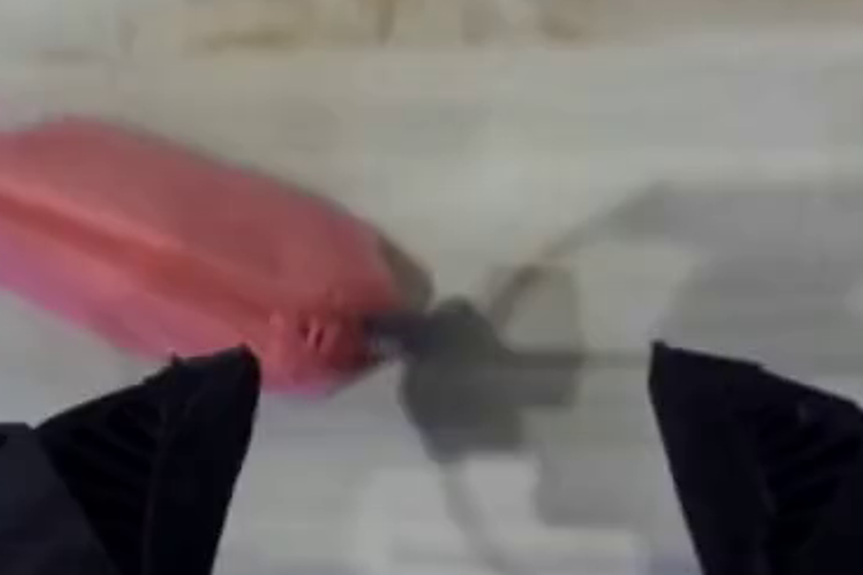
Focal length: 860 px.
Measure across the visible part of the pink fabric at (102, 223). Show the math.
True size ≈ 7.6 cm
Edge pixels: (70, 319), (133, 134)
Apparent size = √((133 - 70)² + (319 - 134)²) = 195 px
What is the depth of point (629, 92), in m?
0.351
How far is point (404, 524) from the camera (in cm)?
37.0
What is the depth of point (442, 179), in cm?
36.3
